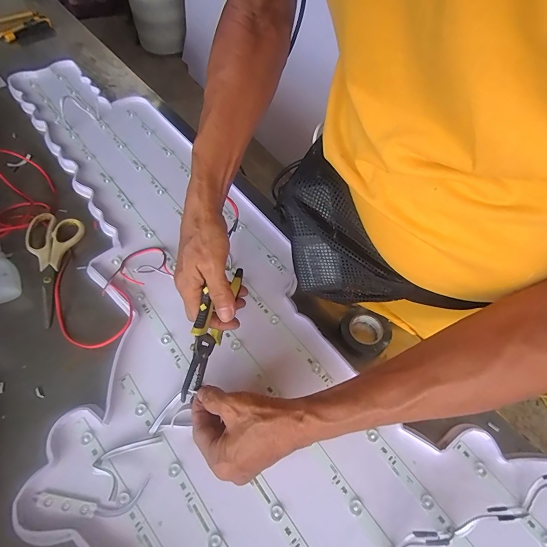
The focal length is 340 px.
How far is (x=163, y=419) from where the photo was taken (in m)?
0.370

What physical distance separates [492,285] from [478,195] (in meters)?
0.086

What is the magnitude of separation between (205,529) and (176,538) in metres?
0.028

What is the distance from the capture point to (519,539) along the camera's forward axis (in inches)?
12.59

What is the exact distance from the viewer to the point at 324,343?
427mm

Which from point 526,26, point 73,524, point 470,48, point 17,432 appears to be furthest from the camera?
point 17,432

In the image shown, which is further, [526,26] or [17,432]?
[17,432]

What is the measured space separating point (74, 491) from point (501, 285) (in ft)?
1.479

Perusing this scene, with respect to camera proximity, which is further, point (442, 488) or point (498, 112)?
point (442, 488)

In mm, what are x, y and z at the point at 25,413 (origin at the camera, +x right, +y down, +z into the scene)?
(-299, 169, 399)

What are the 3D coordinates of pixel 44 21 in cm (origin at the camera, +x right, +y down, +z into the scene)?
(-63.1, -69.2, 94.5)

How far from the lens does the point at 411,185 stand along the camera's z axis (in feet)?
0.866

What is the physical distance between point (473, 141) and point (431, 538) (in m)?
0.333

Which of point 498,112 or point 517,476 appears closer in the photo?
point 498,112

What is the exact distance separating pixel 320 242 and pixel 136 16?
2.707 m

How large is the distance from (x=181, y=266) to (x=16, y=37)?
100.6 centimetres

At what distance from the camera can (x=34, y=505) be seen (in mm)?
325

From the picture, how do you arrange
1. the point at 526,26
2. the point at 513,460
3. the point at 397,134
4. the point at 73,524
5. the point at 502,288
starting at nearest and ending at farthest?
the point at 526,26 < the point at 397,134 < the point at 502,288 < the point at 73,524 < the point at 513,460

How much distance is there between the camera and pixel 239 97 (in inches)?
14.68

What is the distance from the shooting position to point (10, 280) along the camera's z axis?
18.17 inches

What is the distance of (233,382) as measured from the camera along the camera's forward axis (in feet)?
1.310

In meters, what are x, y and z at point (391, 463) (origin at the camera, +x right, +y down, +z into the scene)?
(0.127, 0.204, 0.354)

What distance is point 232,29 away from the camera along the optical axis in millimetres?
362
